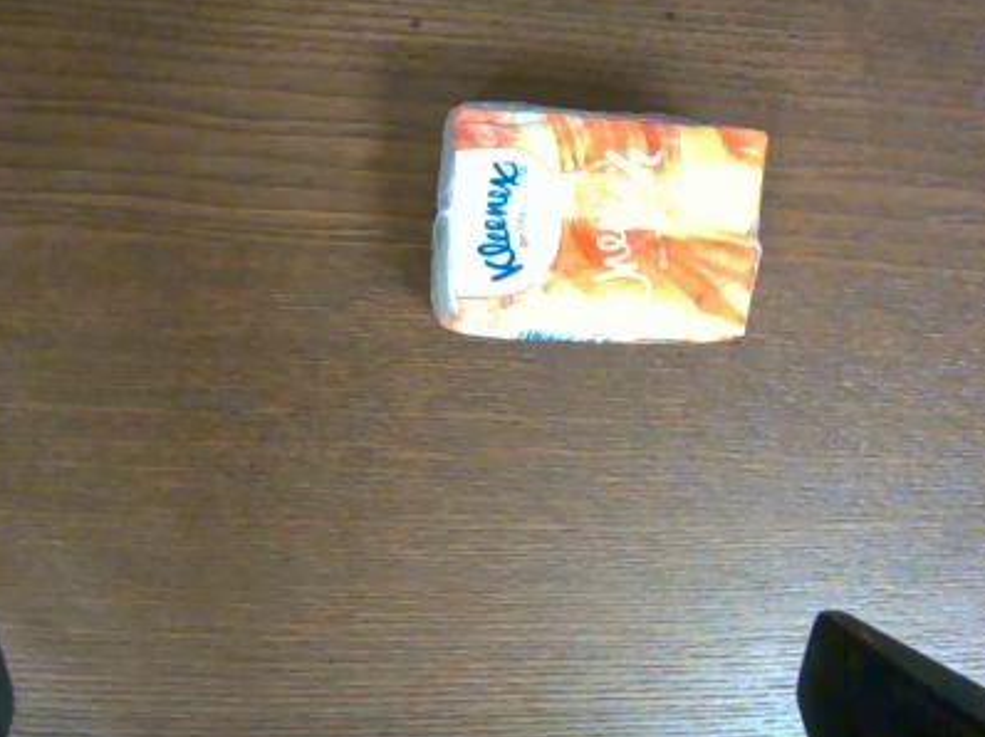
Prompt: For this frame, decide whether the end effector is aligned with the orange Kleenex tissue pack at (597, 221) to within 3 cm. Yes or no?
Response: No.

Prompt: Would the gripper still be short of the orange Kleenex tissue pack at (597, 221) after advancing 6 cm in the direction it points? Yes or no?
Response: Yes.

